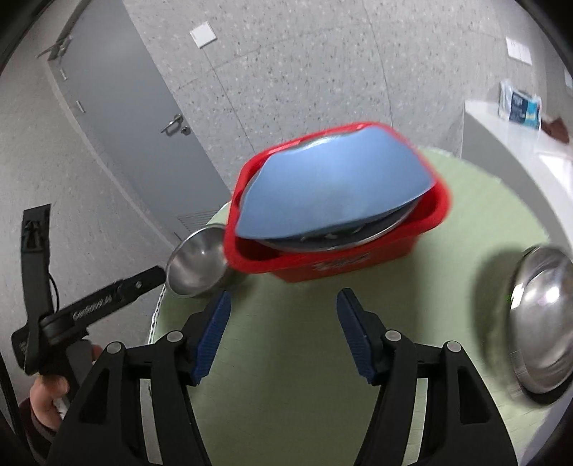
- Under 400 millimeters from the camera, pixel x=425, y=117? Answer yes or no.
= no
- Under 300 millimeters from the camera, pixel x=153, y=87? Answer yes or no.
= no
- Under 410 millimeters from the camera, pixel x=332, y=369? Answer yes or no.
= yes
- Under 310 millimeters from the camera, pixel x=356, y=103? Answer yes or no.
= no
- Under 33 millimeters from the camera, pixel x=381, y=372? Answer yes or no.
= no
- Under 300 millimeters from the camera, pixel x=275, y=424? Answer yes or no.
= yes
